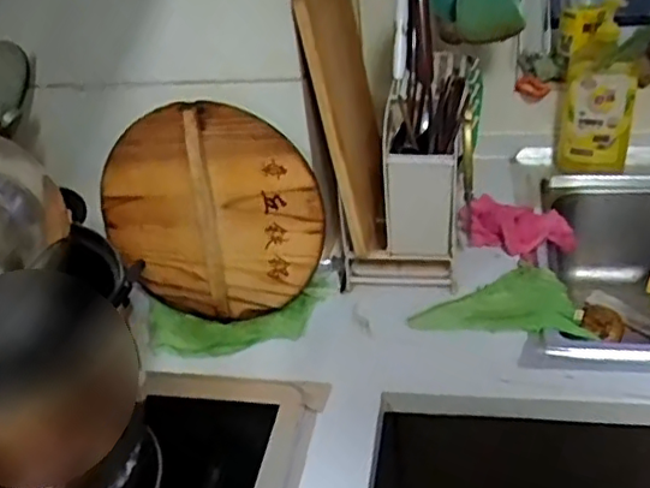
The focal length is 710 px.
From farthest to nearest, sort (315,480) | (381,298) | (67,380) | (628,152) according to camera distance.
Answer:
(628,152) > (381,298) > (315,480) > (67,380)

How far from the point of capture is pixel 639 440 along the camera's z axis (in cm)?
87.4

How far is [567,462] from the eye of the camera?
94.5 centimetres

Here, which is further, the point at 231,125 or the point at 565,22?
the point at 565,22

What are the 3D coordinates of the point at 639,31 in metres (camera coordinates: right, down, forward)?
(0.617, -0.416, 1.376)

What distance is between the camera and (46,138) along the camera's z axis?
1.00m

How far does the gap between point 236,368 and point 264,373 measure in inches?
1.77

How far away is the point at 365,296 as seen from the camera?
1024 mm

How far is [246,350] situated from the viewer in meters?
0.96

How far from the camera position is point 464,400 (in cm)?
87.9

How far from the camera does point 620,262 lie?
1298 mm

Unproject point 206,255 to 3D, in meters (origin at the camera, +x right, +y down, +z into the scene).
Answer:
(-0.161, 0.016, 0.971)

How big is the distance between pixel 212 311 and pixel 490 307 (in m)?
0.40

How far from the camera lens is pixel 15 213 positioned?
0.63 m

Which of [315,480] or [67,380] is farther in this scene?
[315,480]

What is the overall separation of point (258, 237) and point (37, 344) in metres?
0.35

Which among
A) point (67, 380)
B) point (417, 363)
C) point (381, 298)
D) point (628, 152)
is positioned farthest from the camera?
point (628, 152)

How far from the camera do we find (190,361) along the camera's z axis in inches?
37.87

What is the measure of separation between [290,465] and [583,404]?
35.9cm

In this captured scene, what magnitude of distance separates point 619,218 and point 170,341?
73.8cm

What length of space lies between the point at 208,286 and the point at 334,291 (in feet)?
0.60

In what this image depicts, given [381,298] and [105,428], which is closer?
[105,428]

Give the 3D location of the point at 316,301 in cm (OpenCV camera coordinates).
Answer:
(-1.2, 8.2, 102.7)
